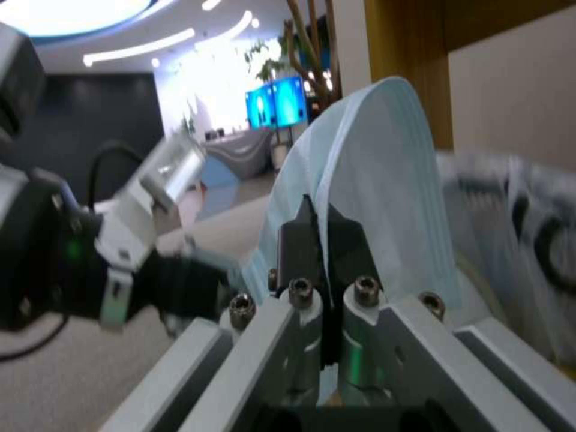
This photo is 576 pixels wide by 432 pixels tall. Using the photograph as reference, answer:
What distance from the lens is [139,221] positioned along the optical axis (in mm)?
183

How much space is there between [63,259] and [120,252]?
0.03m

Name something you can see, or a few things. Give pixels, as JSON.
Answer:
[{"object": "pale blue face mask", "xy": [372, 180]}]

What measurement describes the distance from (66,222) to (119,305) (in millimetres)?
46

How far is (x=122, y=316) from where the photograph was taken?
17.4cm

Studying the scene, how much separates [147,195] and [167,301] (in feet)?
0.17

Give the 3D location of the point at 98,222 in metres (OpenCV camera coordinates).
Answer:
(-0.115, 0.004, 0.175)

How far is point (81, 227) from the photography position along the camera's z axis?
168 mm

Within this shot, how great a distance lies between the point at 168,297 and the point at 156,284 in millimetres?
11

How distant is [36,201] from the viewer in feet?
0.51

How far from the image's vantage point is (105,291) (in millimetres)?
168

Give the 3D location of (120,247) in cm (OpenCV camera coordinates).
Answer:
(-9.9, 1.5, 17.2)

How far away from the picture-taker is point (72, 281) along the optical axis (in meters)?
0.16

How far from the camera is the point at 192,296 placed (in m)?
0.18

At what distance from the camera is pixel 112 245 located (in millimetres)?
171
